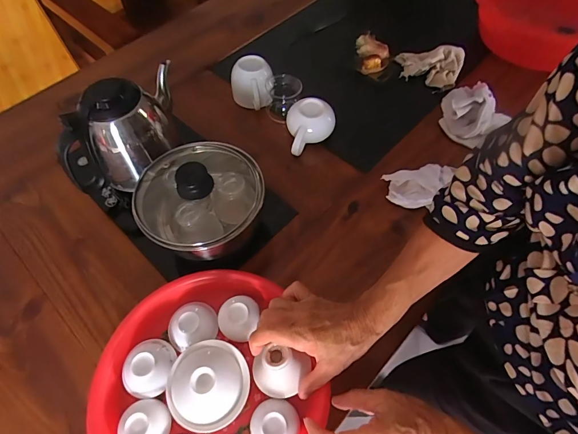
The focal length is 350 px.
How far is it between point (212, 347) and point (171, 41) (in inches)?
24.47

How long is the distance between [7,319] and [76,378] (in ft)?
0.423

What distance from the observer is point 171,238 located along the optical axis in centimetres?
48.4

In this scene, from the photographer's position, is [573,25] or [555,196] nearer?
[555,196]

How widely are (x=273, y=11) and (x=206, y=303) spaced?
702 millimetres

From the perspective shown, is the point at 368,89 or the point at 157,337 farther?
the point at 368,89

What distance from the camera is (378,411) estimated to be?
341 mm

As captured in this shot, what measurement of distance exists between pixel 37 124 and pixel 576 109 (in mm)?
767

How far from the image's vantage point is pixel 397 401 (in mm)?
342

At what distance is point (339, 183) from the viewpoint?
1.825 ft

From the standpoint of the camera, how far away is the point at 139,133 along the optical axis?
0.501 metres

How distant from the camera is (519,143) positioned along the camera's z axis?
0.301 meters

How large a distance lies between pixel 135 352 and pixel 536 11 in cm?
90.8

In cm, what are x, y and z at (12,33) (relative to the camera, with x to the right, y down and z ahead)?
(-96.2, -63.8, 122.8)

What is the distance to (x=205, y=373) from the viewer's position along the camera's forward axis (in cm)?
35.7

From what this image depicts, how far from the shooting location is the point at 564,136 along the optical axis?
10.60 inches

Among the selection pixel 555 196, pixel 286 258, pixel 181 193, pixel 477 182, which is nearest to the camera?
pixel 555 196

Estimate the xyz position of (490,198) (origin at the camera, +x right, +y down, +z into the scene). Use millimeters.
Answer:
(194, -18, 340)

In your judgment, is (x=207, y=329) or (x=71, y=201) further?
(x=71, y=201)

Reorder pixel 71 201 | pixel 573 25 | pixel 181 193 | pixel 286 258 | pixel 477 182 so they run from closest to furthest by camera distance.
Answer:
pixel 477 182, pixel 181 193, pixel 286 258, pixel 71 201, pixel 573 25

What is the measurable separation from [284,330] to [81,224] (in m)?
0.365

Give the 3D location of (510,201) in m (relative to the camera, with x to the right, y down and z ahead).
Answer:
(0.208, -0.015, 0.331)

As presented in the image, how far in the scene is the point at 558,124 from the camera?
0.878ft
